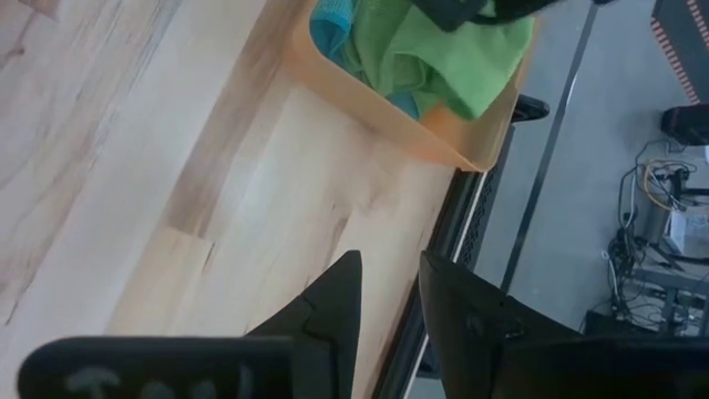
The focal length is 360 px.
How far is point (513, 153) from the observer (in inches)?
68.65

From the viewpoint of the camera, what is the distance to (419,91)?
28.8 centimetres

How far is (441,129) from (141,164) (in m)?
0.254

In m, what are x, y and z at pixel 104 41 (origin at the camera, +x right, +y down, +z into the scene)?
(-0.148, -0.093, 0.208)

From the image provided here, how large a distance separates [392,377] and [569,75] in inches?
85.48

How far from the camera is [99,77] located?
0.681ft

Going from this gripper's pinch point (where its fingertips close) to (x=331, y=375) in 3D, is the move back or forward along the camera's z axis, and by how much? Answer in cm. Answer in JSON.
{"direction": "back", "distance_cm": 5.4}

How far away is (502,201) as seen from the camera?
1.726 m

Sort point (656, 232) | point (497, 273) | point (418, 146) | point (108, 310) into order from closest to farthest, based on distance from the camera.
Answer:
point (108, 310) < point (418, 146) < point (497, 273) < point (656, 232)

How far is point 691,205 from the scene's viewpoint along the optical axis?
2.609m

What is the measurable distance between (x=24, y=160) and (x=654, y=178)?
3268 millimetres

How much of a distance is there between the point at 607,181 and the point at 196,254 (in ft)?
8.711

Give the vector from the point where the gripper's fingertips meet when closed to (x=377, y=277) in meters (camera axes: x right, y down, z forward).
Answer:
(0.008, 0.051, 0.214)

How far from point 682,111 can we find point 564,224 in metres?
1.491

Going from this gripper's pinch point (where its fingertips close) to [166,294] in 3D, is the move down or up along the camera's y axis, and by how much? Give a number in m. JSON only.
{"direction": "down", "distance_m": 0.043}

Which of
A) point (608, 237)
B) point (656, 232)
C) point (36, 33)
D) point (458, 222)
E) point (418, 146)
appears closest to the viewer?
point (36, 33)

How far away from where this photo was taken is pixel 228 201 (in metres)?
0.251

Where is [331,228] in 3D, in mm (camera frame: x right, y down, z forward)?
(-21, 23, 296)

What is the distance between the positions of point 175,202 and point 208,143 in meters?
0.045

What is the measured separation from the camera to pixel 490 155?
12.01 inches

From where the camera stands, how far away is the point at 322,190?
28.9cm

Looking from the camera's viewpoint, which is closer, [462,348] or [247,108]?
[462,348]

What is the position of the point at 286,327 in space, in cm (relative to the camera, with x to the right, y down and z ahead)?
(-1.2, 2.1, 6.1)

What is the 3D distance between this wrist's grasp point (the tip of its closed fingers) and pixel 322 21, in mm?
174

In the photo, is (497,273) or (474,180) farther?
(497,273)

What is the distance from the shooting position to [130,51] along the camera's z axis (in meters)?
0.214
